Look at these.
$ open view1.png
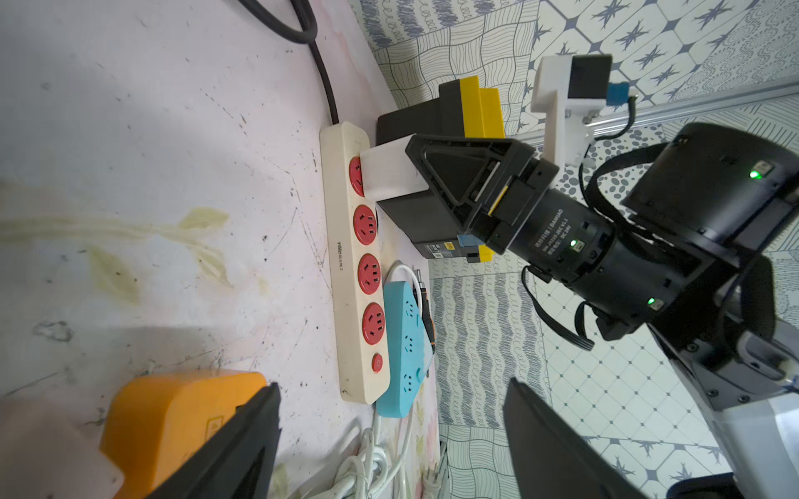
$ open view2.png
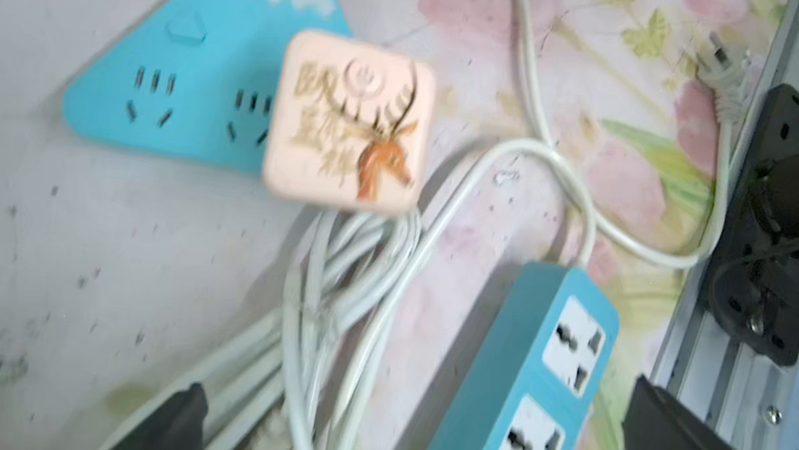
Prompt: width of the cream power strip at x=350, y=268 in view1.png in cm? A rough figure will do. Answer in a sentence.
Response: That'd be about 5 cm.

